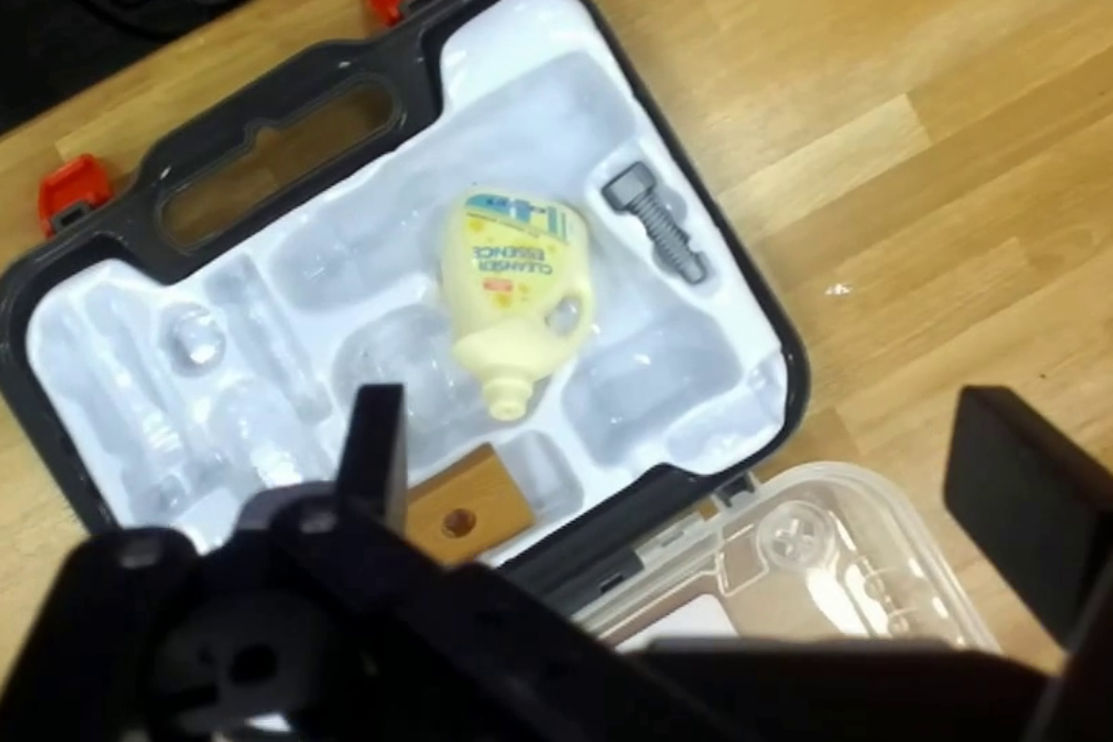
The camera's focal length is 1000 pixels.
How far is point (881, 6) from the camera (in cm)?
45.7
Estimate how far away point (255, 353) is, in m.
0.395
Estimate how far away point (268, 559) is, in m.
0.112
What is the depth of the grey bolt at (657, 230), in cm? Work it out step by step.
True span ≈ 5.5 cm
Edges: (619, 172), (694, 284)
Span in the image = sqrt((694 - 619)^2 + (284 - 172)^2) = 135 px
Depth = focal length * true span / span in the image = 1000 * 5.5 / 135 = 40.7 cm
